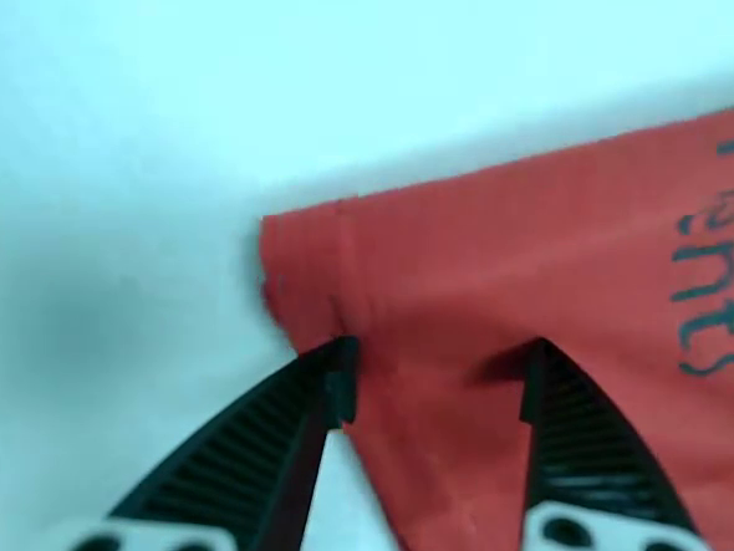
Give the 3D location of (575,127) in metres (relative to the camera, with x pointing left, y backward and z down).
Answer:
(-0.050, -0.133, -0.035)

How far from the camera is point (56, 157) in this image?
4.60 inches

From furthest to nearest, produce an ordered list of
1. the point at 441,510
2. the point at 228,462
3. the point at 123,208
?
the point at 441,510
the point at 123,208
the point at 228,462

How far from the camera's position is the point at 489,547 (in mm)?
154

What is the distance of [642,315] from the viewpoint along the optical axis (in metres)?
0.13

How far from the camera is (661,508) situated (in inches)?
3.10

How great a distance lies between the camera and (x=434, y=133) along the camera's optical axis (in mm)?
128

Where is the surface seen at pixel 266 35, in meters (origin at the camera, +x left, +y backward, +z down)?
(0.020, -0.113, -0.048)

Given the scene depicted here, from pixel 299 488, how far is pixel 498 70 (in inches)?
3.81

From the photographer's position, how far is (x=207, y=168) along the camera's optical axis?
4.75 inches

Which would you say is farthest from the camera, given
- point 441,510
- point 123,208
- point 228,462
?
point 441,510

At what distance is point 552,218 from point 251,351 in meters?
0.08

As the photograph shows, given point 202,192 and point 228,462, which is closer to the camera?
point 228,462

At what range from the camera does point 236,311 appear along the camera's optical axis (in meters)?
0.14

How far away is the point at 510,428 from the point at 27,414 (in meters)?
0.12

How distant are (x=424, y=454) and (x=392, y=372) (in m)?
0.03

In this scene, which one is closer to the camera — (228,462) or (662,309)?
(228,462)

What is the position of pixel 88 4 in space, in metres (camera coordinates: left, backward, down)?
(0.052, -0.105, -0.050)

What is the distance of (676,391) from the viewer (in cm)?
14.0

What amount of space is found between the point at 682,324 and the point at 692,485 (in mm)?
47

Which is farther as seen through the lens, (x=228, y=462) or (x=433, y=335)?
(x=433, y=335)

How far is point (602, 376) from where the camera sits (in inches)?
5.36

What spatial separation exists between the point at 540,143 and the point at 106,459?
0.14m
